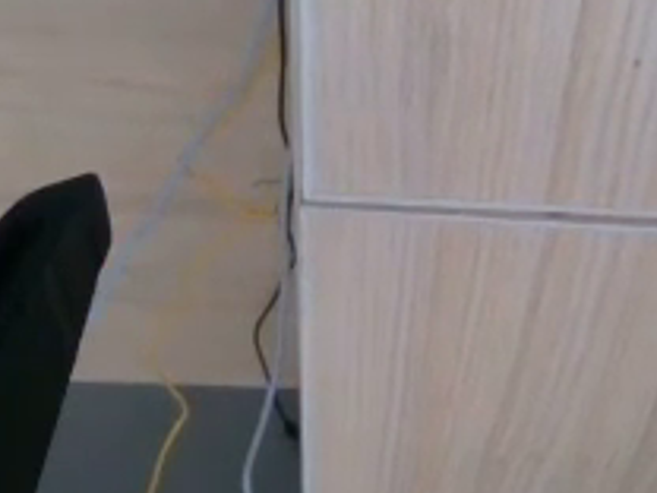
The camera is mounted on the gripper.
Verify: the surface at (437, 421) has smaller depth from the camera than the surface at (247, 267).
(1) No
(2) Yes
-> (2) Yes
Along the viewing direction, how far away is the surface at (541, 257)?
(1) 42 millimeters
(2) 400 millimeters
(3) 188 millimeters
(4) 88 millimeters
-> (2) 400 millimeters
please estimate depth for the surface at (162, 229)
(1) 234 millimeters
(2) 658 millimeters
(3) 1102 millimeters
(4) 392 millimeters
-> (3) 1102 millimeters
